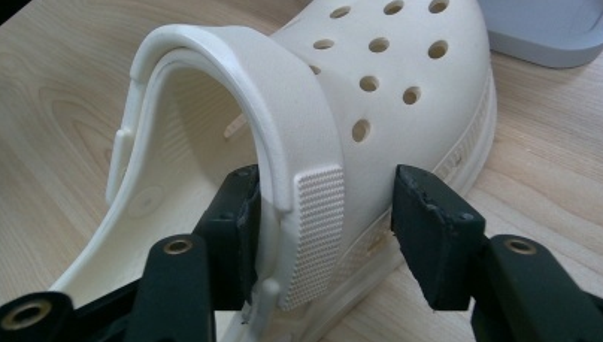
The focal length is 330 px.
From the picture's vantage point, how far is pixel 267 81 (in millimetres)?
72

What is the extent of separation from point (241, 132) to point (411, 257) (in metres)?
0.105

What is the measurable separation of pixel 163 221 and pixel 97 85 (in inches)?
6.57

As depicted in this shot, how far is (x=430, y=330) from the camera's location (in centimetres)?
13.3

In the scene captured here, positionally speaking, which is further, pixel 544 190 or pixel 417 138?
pixel 544 190

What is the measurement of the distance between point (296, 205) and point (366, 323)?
0.087 metres

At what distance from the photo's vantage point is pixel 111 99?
24.9 centimetres

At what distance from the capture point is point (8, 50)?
32.0 centimetres

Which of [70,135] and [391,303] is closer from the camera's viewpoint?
[391,303]

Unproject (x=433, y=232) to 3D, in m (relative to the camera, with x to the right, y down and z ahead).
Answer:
(0.030, 0.014, 0.073)

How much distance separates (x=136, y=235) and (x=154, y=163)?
0.041 meters

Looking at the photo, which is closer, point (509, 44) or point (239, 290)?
point (239, 290)

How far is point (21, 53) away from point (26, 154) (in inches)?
5.35

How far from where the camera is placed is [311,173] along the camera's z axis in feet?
0.246

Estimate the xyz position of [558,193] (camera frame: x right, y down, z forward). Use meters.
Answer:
(0.116, 0.010, 0.145)

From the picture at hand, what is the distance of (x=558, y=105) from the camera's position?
0.536 ft

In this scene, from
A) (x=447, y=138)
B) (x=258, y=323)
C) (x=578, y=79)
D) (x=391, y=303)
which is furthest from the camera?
(x=578, y=79)

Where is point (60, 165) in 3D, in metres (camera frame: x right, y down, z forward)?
(-0.172, -0.004, 0.230)

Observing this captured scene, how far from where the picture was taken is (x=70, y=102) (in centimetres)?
25.9

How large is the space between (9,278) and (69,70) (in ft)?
0.573

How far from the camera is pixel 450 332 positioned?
13.1 centimetres

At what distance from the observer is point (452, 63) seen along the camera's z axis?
10.4 cm

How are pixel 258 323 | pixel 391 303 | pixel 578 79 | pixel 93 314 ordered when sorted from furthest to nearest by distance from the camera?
1. pixel 578 79
2. pixel 391 303
3. pixel 258 323
4. pixel 93 314
